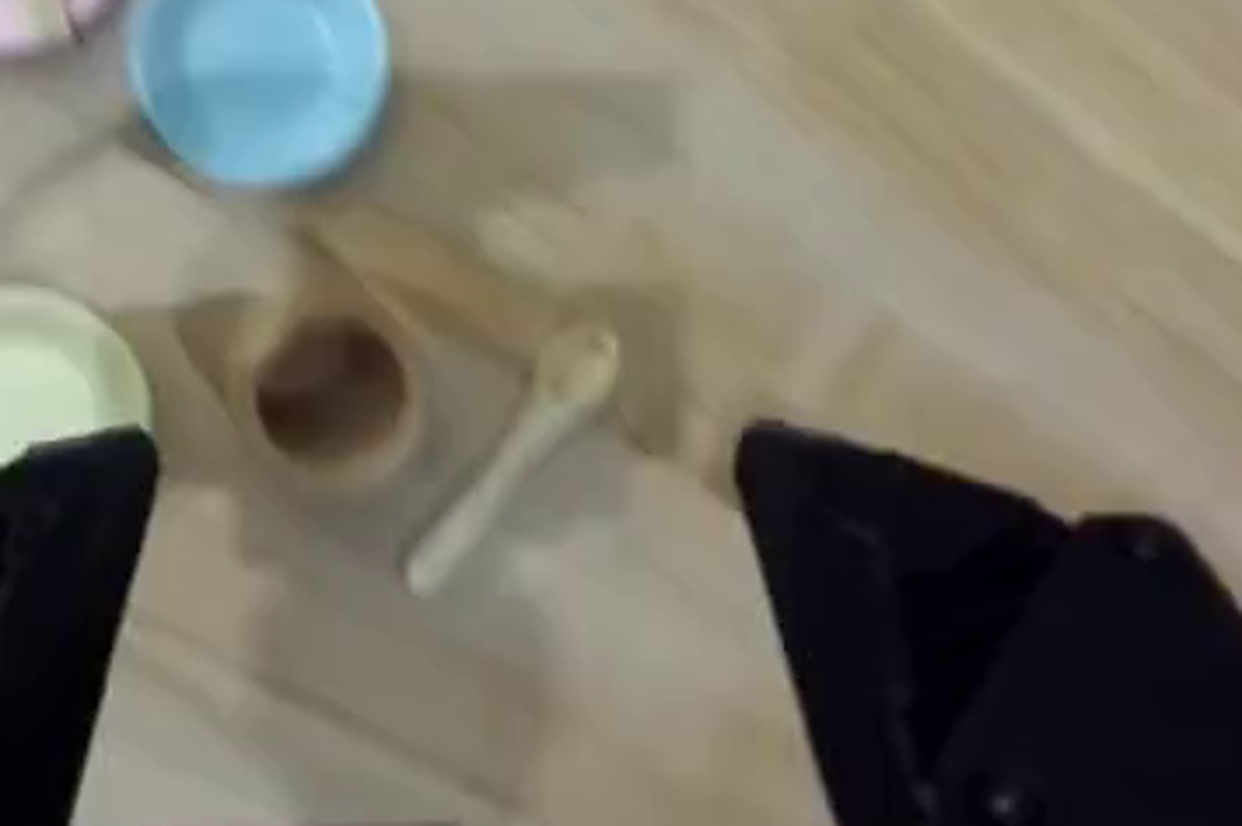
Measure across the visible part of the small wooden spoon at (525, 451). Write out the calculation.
True size ~ 11.0 cm
Edge pixels: (433, 594), (606, 327)
Apparent size = sqrt((606 - 433)**2 + (594 - 327)**2) = 318 px
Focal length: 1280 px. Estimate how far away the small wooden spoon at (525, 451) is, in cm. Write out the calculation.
Depth = focal length * true size / apparent size = 1280 * 11.0 / 318 = 44.3 cm
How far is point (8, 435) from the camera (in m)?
0.402
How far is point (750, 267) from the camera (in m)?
0.447
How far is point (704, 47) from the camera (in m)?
0.432
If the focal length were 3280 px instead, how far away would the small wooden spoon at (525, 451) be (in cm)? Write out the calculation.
Depth = focal length * true size / apparent size = 3280 * 11.0 / 318 = 113.5 cm
